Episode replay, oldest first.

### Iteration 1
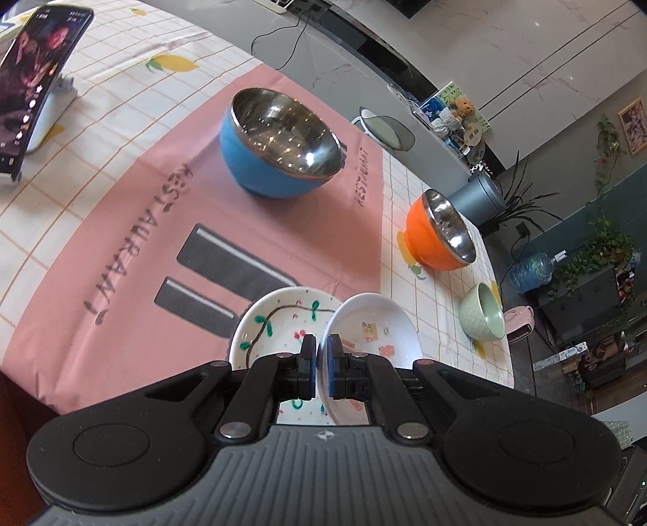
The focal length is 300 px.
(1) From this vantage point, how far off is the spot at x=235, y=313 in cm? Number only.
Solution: 21.4
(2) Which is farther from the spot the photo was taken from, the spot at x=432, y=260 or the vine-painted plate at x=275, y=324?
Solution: spot at x=432, y=260
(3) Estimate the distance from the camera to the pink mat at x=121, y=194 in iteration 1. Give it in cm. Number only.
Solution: 19.1

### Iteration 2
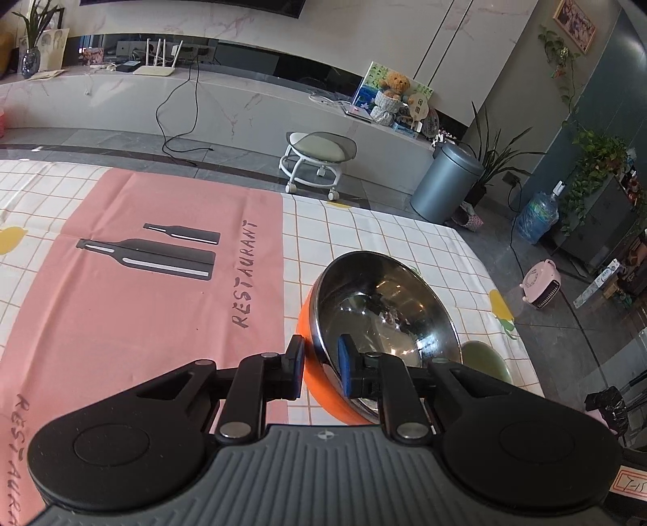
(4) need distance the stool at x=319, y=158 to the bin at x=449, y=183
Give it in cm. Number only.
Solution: 63.2
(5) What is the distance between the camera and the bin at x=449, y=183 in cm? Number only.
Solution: 128.0
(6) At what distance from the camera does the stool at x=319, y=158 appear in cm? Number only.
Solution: 108.8
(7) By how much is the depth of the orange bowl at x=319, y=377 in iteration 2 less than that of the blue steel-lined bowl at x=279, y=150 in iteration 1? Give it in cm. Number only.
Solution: 13.7
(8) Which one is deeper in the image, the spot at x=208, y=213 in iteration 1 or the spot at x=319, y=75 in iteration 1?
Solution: spot at x=319, y=75 in iteration 1
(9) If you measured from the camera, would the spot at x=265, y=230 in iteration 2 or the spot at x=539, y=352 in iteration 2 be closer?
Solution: spot at x=265, y=230 in iteration 2
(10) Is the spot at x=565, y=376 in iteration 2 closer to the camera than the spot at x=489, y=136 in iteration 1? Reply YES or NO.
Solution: YES
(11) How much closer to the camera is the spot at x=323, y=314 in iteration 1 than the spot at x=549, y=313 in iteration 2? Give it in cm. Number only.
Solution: 107.5
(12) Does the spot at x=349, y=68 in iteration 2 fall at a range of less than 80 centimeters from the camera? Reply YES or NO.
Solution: NO
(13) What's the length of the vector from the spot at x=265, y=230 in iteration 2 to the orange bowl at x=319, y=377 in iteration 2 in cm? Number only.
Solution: 26.4
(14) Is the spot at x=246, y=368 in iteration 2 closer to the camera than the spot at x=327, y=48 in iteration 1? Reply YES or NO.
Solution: YES
